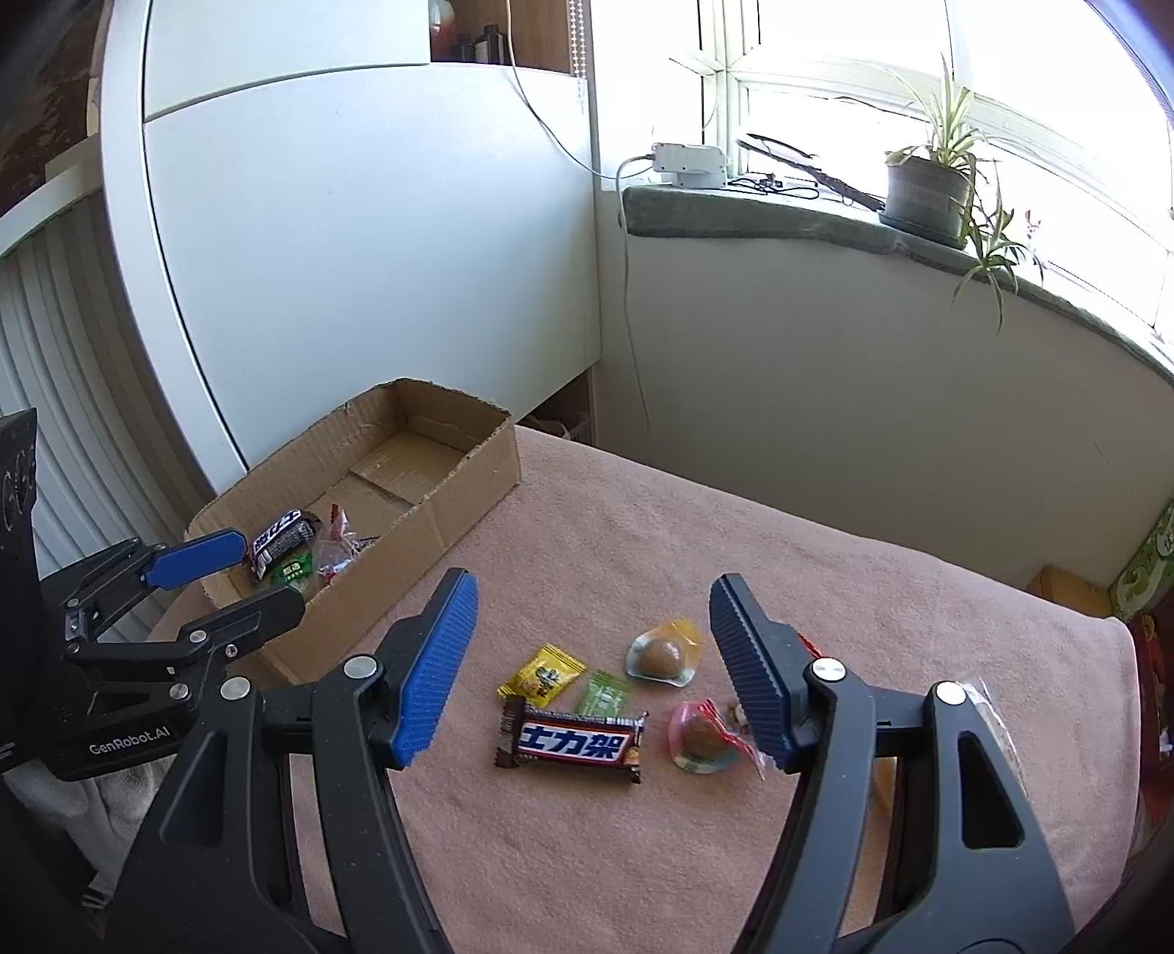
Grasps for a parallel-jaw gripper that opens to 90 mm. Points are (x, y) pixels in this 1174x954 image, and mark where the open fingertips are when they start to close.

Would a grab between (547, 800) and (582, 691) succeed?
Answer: Yes

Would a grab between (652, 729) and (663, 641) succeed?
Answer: No

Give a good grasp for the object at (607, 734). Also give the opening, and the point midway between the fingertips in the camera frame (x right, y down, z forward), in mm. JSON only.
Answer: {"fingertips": [[564, 786], [579, 704]], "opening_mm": 48, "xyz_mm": [-9, 145, 201]}

